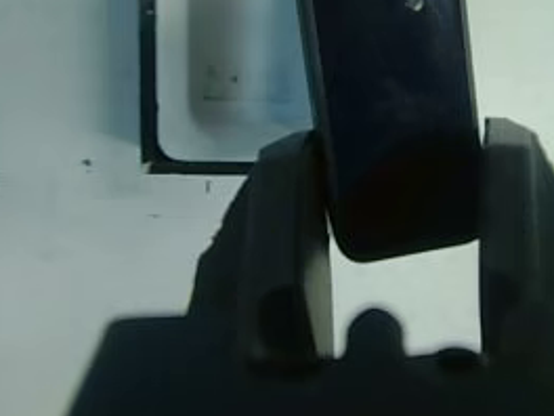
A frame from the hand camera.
camera depth of the point at (1, 139): 16.7 centimetres
depth at the point at (38, 22): 15.9 centimetres
sensor-to-point at (55, 404) distance: 19.3 centimetres
